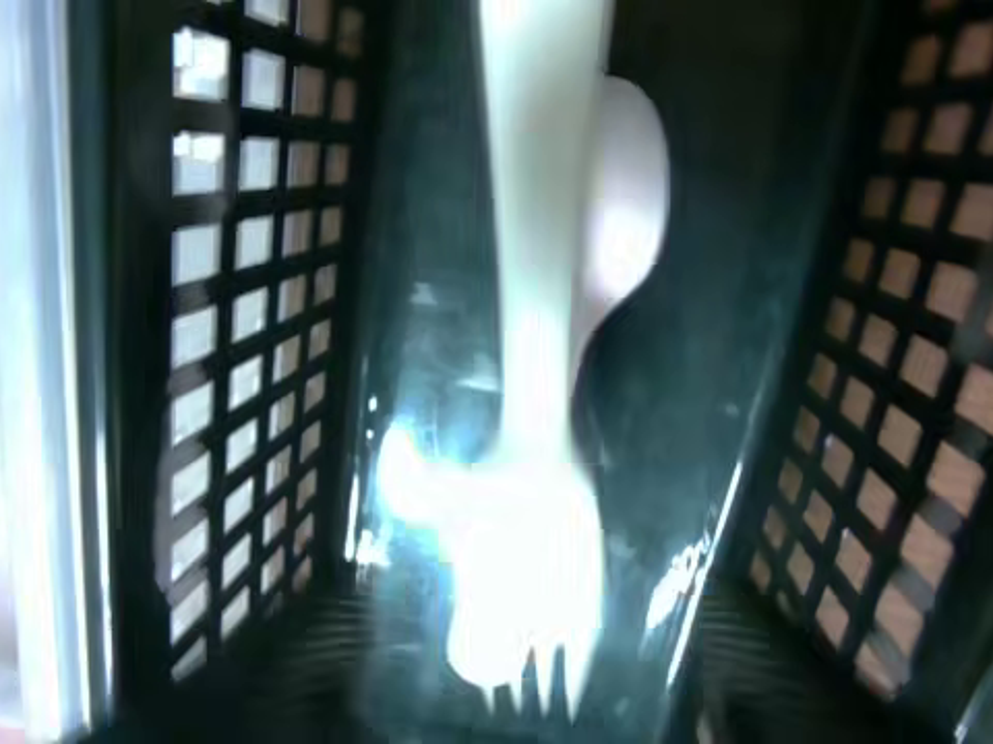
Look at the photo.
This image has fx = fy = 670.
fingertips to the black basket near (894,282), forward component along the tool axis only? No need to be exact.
Estimated 5 centimeters.

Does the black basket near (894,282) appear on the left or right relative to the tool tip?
I'm going with right.

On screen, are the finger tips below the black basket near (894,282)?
Yes.

